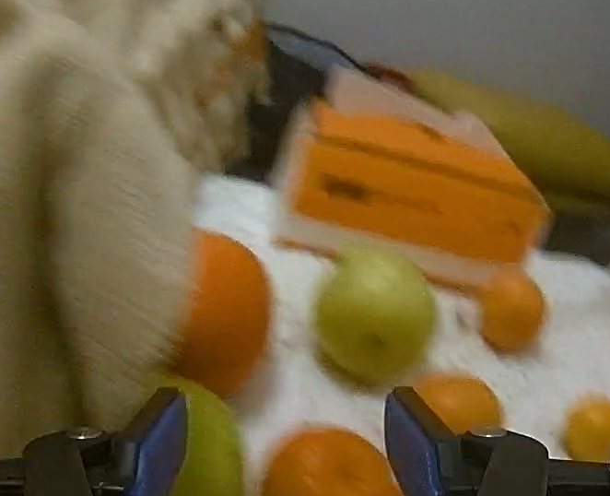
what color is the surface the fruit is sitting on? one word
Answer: White
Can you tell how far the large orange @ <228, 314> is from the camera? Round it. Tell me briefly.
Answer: I'd estimate 0.26m.
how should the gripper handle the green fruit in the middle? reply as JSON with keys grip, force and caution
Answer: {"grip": "close the fingers evenly on opposite sides of the fruit", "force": "gentle but firm", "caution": "it's round and can roll, and squeezing too hard may bruise it"}
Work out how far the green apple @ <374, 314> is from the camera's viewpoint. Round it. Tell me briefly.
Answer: I'd estimate 0.30m.
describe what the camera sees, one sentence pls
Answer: A blurry gripper view of orange and green round fruit on a white fabric-like surface, with an orange and white box behind them and beige fabric on the left.
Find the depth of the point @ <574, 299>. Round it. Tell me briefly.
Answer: I'd say 0.45m.
